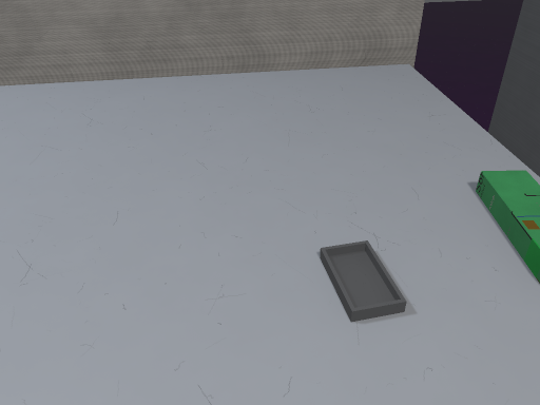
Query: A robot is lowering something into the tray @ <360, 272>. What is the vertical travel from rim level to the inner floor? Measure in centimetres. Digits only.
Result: 1
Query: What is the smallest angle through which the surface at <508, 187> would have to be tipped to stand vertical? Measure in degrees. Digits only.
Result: 90
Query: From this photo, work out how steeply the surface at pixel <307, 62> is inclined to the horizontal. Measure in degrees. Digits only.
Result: 90
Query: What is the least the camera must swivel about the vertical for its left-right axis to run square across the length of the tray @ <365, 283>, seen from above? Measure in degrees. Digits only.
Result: 13
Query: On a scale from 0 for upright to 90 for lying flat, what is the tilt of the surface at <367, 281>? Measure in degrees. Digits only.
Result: 90
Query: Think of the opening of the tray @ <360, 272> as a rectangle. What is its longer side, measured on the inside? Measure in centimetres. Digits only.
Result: 8
